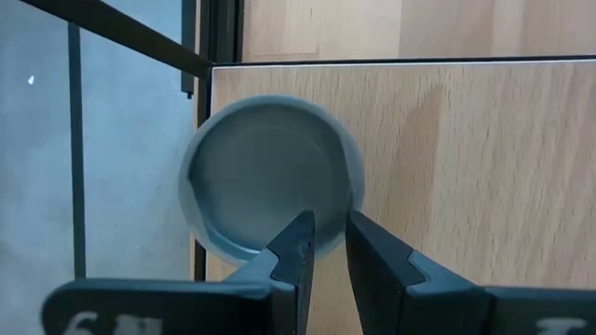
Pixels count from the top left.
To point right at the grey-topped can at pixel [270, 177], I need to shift 2.3 centimetres left and 0.8 centimetres up.
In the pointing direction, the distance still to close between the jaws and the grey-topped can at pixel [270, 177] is 2.6 centimetres.
